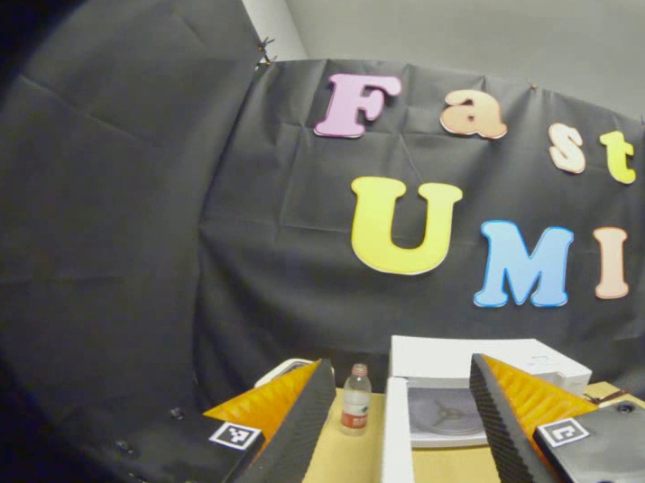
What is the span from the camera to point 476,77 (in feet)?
2.99

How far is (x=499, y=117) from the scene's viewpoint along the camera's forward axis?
0.85 metres

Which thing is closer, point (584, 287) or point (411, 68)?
point (584, 287)

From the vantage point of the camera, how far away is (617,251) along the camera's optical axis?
0.66 m

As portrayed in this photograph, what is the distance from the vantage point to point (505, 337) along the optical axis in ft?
2.49

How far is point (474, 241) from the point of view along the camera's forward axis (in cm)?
82.0

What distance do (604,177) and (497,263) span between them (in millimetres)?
692

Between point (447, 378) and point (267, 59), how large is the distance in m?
1.54

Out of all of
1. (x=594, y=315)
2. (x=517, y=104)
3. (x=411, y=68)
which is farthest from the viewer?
(x=411, y=68)

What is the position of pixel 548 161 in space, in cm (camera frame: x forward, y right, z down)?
(79.5, 82.7, -34.8)

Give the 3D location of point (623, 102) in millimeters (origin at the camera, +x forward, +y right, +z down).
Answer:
(1247, 2713, -1564)

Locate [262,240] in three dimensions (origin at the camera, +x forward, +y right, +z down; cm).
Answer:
(92.3, -19.8, -0.4)

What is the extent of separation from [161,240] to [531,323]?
122.2 centimetres

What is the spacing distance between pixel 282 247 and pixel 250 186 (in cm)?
26.8

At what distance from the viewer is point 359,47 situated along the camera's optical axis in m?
2.12

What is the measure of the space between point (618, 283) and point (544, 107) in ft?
2.96

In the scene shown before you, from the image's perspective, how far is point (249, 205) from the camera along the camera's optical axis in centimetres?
94.8

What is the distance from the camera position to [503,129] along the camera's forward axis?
2.761 ft

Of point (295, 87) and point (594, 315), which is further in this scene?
point (295, 87)

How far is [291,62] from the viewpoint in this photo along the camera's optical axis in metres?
1.07

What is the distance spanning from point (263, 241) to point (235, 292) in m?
0.22

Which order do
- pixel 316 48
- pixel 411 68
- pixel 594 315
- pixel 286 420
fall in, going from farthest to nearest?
pixel 316 48 → pixel 411 68 → pixel 594 315 → pixel 286 420

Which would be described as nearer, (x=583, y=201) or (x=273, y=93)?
(x=583, y=201)
